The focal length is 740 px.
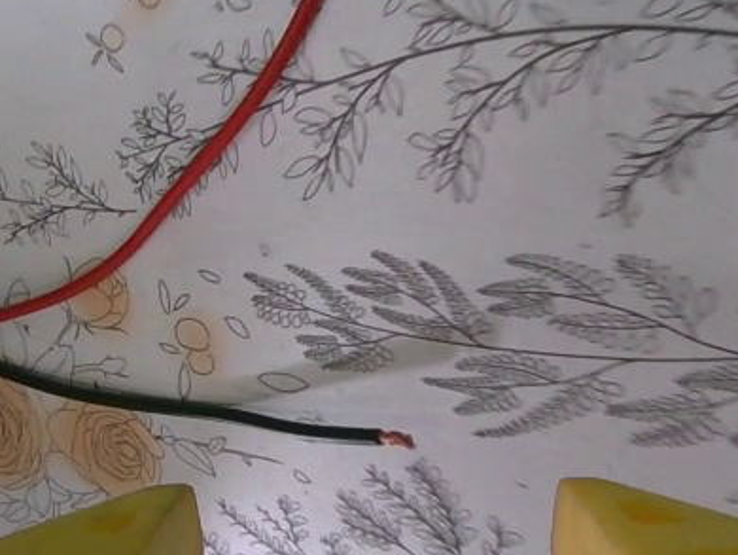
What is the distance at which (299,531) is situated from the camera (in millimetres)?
165

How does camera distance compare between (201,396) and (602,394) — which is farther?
(201,396)

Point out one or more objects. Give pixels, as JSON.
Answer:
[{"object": "red cable", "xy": [256, 97]}, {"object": "black cable", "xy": [392, 438]}]

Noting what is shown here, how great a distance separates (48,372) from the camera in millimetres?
182

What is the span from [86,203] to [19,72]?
32mm

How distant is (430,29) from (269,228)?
0.050 m

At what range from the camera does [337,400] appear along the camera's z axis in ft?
0.499

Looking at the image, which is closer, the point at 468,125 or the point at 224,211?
the point at 468,125

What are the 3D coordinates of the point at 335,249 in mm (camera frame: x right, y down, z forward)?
(-6, -6, 142)

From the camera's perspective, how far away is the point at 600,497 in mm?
85

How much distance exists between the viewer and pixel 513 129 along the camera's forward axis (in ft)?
0.405

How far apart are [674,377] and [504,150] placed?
0.157 feet

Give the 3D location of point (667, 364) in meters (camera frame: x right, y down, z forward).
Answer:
(0.050, 0.015, 0.125)

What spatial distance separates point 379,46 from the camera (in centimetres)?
12.8

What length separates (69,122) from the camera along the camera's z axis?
0.158 meters

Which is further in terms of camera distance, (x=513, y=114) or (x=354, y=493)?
(x=354, y=493)

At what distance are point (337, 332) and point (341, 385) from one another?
0.011 m

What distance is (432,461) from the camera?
0.485 ft
